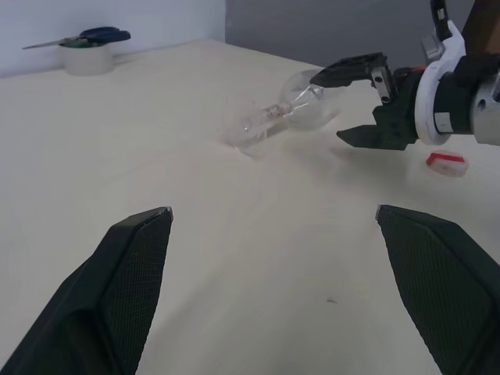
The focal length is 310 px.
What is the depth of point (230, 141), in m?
0.360
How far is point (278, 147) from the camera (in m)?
0.357
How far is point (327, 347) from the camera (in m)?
0.180
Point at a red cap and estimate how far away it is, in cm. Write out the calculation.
Pixel: (445, 162)
Opposite edges: (444, 175), (450, 152)
Apparent span = sqrt((450 - 444)^2 + (175 - 152)^2) = 24 px
Physical span ≈ 2.6 cm
Distance = focal length * physical span / apparent span = 310 * 2.6 / 24 = 33.6 cm
